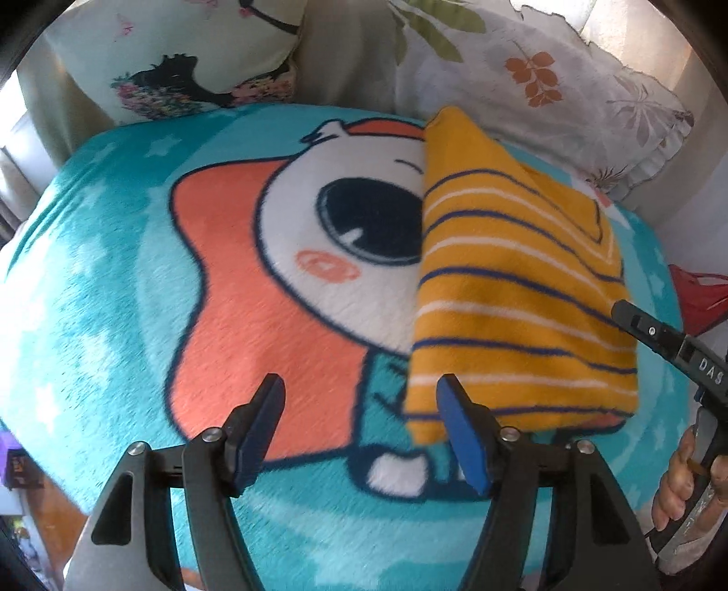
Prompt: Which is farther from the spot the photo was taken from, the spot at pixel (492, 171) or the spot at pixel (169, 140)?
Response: the spot at pixel (169, 140)

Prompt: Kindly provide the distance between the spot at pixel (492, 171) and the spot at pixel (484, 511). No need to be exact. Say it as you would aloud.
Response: two hundred sixty-one millimetres

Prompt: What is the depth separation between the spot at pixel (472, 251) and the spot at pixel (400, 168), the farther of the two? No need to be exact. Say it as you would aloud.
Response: one hundred five millimetres

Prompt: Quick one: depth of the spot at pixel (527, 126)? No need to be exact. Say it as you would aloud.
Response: two hundred sixty-nine millimetres

